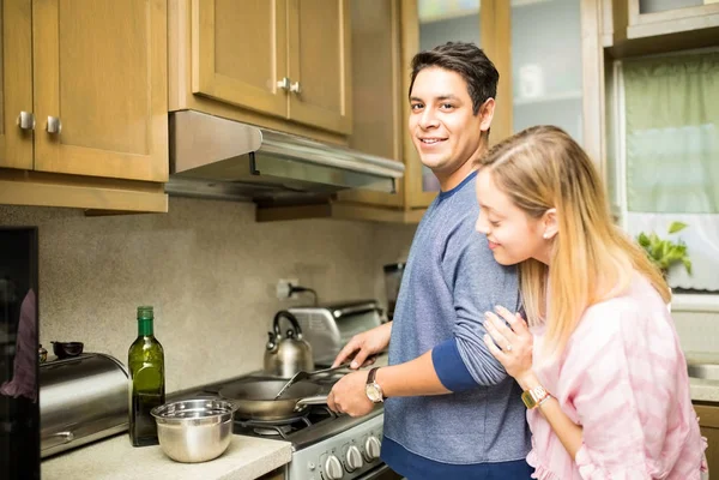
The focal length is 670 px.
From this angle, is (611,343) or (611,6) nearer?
(611,343)

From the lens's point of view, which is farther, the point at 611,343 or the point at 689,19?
the point at 689,19

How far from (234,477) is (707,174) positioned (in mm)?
2172

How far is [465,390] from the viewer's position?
4.32ft

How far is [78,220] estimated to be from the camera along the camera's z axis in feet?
5.59

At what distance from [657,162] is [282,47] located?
1642mm

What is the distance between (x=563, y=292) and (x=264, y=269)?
148 centimetres

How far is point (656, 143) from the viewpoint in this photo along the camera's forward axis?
106 inches

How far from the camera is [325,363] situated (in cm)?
233

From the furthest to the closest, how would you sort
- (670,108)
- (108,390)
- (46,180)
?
(670,108) > (108,390) > (46,180)

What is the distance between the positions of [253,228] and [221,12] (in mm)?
883

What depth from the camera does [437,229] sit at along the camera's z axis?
136cm

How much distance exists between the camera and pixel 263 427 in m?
1.61

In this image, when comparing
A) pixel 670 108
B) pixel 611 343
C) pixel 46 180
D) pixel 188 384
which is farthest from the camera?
pixel 670 108

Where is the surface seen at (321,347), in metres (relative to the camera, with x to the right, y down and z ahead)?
(-0.13, 0.38, 2.39)

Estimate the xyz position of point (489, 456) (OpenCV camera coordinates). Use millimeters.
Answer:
(248, 412, 1287)

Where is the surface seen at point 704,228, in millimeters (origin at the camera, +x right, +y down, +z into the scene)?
(1336, -44, 2617)

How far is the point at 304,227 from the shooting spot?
2.67 m

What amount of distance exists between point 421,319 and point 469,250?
0.19m

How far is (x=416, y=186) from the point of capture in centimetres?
269

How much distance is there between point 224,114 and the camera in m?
1.68

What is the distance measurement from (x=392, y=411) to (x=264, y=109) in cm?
85

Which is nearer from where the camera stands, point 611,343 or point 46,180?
point 611,343
